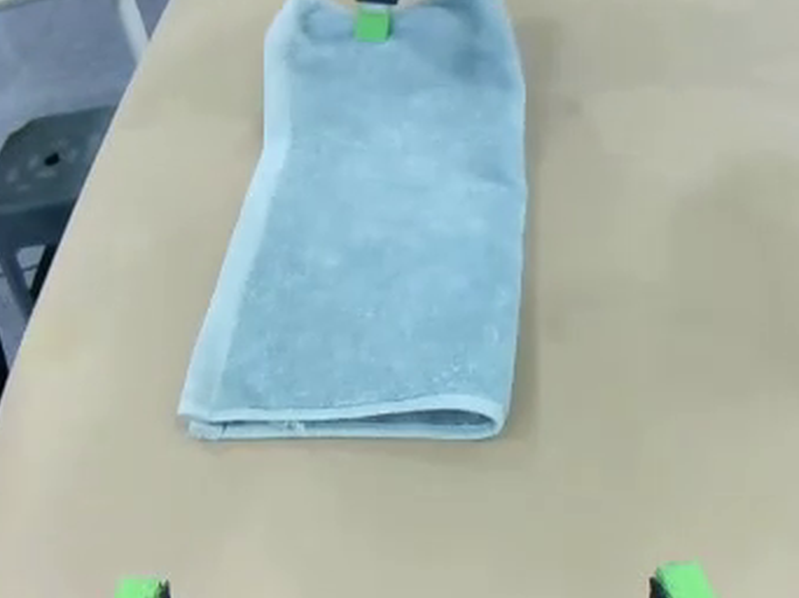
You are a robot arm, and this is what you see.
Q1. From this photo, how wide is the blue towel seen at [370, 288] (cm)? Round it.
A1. I'd say 18 cm.

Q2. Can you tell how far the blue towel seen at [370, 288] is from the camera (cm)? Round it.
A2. That's 48 cm.

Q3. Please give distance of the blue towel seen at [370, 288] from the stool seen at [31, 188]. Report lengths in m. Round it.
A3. About 1.10 m apart.

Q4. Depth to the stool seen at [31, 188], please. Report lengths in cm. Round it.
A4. The camera is 134 cm from the stool seen at [31, 188].

